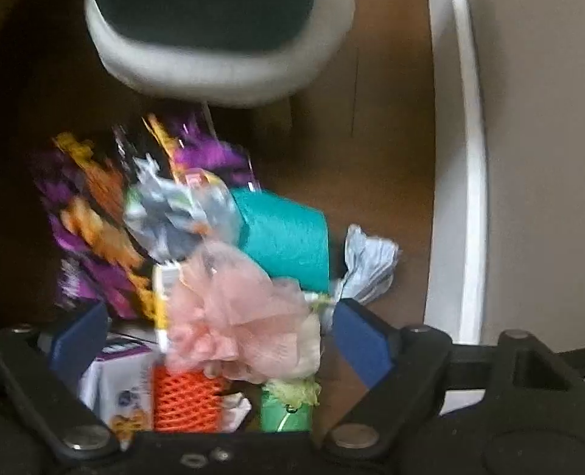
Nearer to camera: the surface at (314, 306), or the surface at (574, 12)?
The surface at (574, 12)
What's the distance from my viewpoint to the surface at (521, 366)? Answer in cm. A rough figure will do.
9 centimeters
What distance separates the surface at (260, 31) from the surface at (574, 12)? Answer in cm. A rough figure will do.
25 centimeters
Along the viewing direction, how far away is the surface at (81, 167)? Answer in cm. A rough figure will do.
40 centimeters
